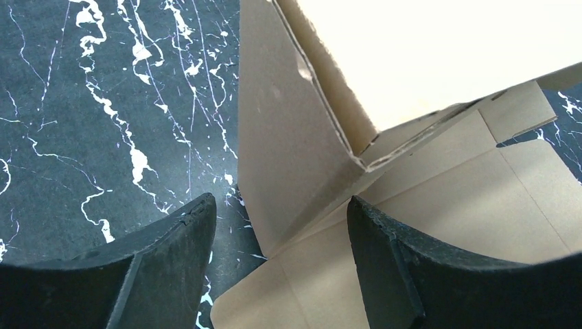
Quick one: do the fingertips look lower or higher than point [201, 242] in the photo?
higher
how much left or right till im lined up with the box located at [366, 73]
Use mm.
19 mm to the right
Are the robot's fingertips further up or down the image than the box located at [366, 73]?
down
